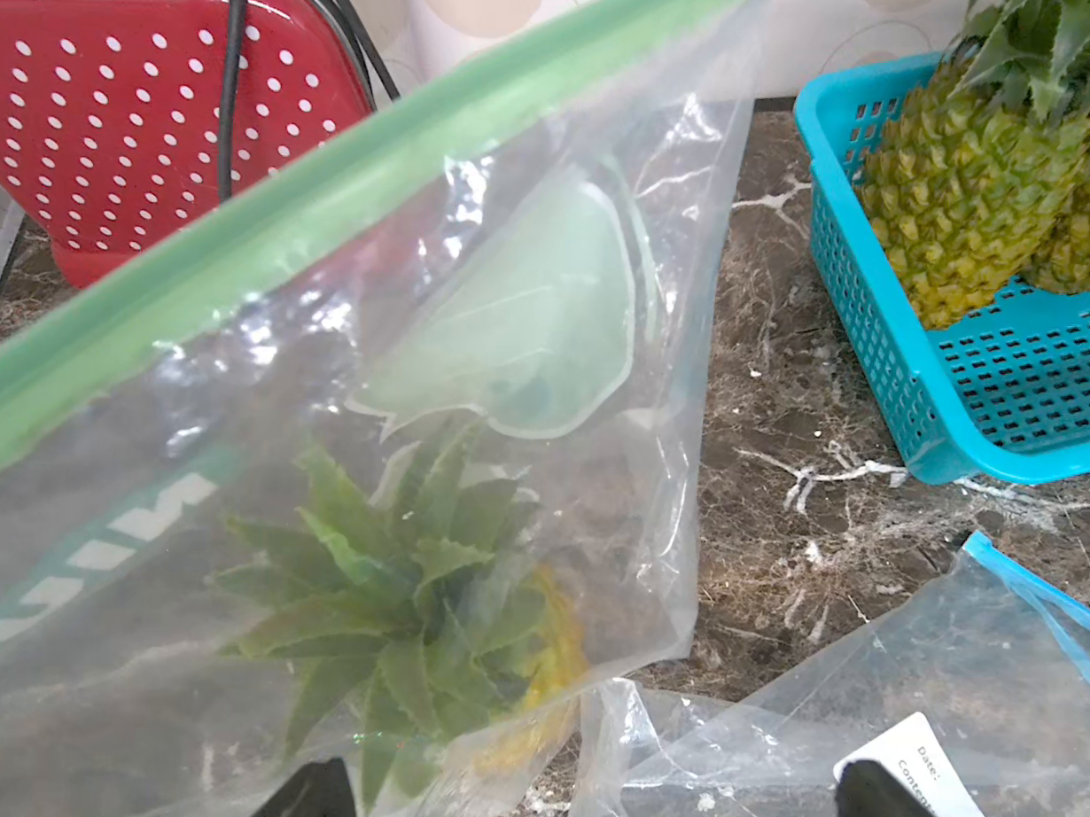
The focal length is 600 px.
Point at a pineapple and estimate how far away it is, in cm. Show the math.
Position in the image: (976, 166)
Endpoints: (945, 56), (1087, 142)
Size in pixels = √((1087 − 945)² + (142 − 56)²) = 166 px
Real size ≈ 8.1 cm
Depth = focal length × real size ÷ size in pixels = 600 × 8.1 ÷ 166 = 29.3 cm
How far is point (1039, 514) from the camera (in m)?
0.373
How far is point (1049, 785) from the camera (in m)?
0.318
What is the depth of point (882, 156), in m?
0.353
